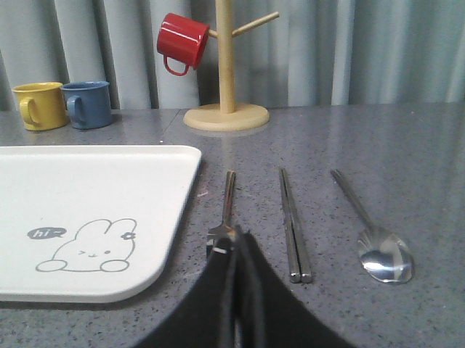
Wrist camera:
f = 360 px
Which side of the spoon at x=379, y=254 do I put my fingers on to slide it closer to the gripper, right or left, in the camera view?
right
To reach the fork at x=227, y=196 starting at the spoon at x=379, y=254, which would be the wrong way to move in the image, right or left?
right
